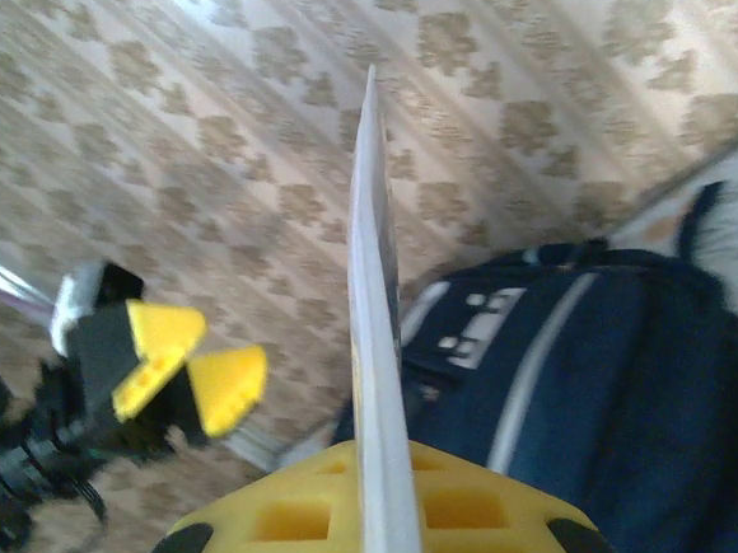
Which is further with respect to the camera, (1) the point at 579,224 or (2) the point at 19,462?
(1) the point at 579,224

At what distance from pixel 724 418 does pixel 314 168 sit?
523 mm

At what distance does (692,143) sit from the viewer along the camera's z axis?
550mm

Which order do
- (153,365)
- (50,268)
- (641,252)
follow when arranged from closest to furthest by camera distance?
(153,365) → (641,252) → (50,268)

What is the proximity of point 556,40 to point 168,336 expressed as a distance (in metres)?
0.491

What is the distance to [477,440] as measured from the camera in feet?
1.276

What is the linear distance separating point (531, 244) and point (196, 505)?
729 mm

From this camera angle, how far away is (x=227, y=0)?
56.5 cm

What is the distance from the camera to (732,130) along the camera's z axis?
53.5 centimetres

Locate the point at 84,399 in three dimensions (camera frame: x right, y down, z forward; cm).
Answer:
(-14.7, 6.4, 25.5)

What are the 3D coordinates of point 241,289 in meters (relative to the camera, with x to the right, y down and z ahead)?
(-0.207, 0.021, 0.808)

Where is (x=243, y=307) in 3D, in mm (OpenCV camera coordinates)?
(-209, 51, 829)

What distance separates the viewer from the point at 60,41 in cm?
63.3

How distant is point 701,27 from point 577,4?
4.91 inches

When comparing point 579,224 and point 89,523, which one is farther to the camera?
point 89,523

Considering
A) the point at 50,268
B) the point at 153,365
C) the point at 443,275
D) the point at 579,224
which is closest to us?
the point at 153,365

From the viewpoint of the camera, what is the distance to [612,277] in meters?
0.392

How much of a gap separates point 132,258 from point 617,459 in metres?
0.760

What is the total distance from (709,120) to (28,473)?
2.229 ft

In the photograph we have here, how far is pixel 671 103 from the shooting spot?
1.747 feet

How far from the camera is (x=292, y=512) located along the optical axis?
0.071 meters

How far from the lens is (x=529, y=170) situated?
60.5 centimetres
